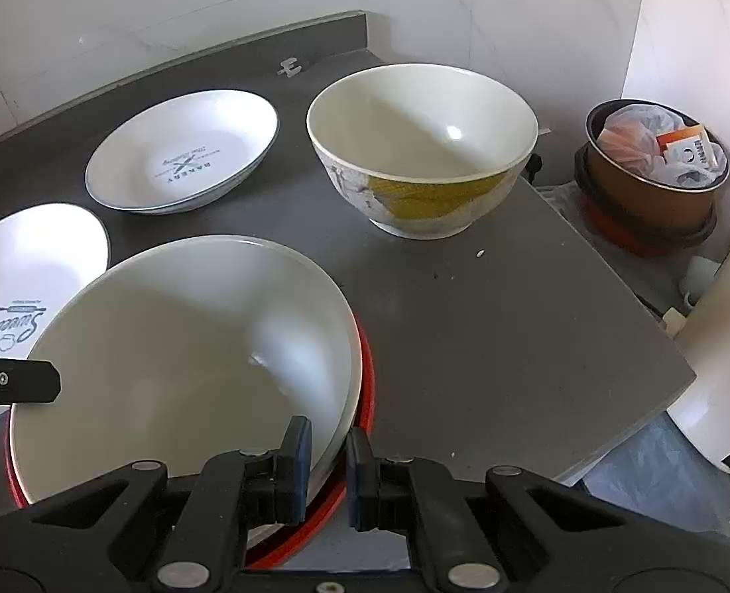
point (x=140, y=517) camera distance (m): 0.068
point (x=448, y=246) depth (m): 0.336
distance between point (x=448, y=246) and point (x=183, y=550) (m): 0.299
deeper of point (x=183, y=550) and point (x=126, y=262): point (x=126, y=262)
